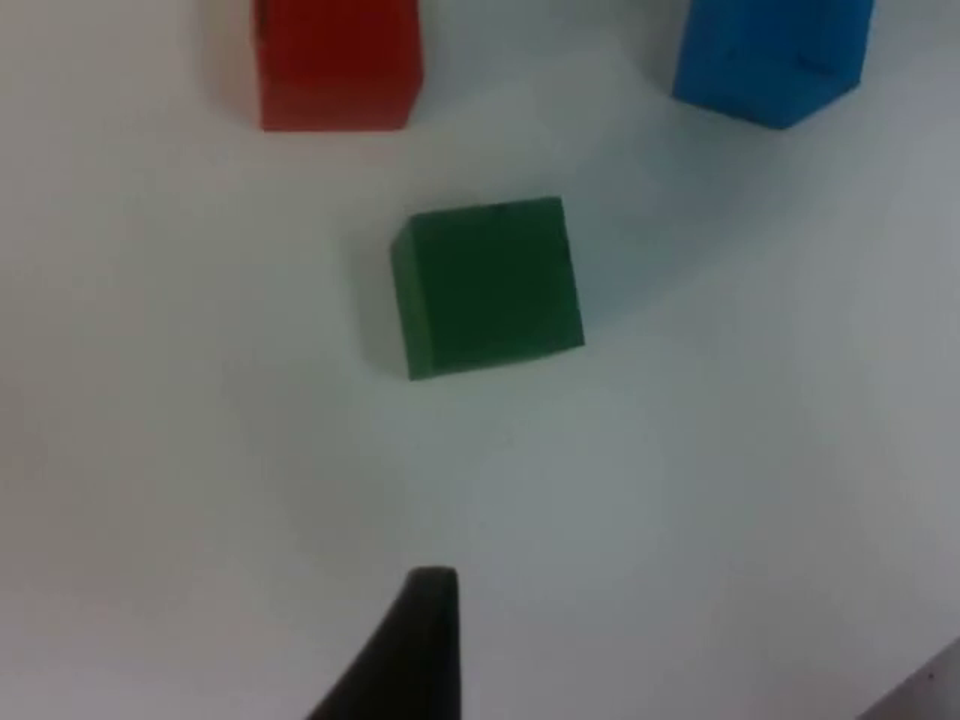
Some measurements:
Input: which way does the red cube at pixel 338,60 need to move to get to the blue cube at pixel 761,60? left or right?
Output: right
Input: Answer right or left: where is the green cube at pixel 485,284 relative to the blue cube at pixel 761,60 in the photo?
Output: left
Input: For moving the blue cube at pixel 761,60 to the green cube at pixel 485,284, state the direction in the image: up or down.
Output: down
Input: Would the gripper, opening to 1 inch, be wide enough for the green cube at pixel 485,284? True or false?
Output: false
